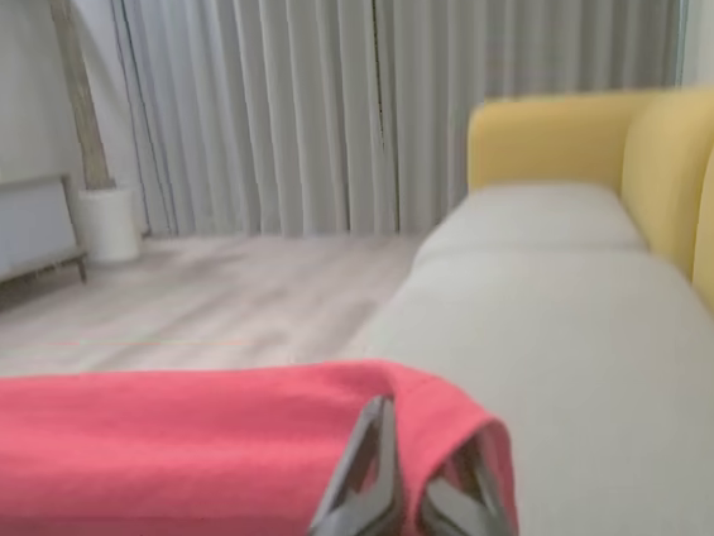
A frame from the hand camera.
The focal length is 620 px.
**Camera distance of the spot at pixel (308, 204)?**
about 3.82 metres

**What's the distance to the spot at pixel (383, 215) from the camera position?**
about 3.71 metres

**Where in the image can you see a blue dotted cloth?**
not found

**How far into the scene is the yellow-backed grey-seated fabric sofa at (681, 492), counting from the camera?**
about 0.47 metres

